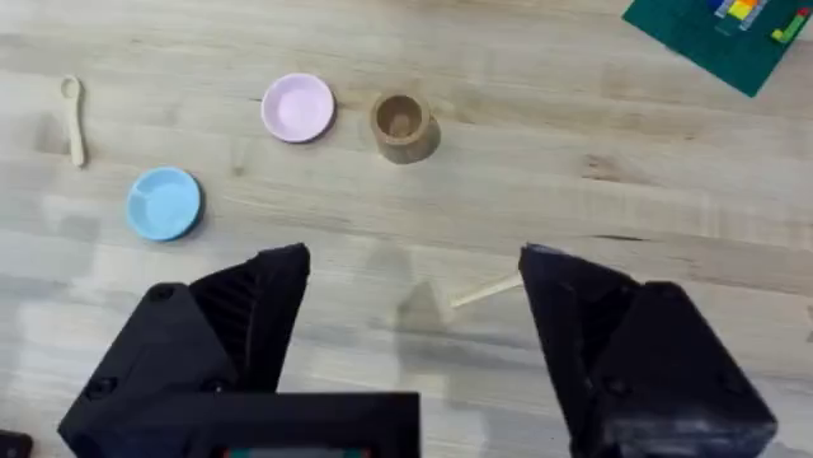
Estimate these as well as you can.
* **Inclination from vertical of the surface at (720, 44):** 86°
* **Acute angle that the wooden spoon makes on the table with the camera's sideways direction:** 79°
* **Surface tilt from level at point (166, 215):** 3°
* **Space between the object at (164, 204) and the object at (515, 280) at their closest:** 10.9 inches
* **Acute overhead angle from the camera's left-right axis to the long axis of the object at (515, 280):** 19°
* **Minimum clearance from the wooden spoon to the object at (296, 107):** 8.0 inches
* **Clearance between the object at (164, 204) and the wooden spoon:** 2.8 inches
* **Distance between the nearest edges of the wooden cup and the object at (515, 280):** 5.6 inches
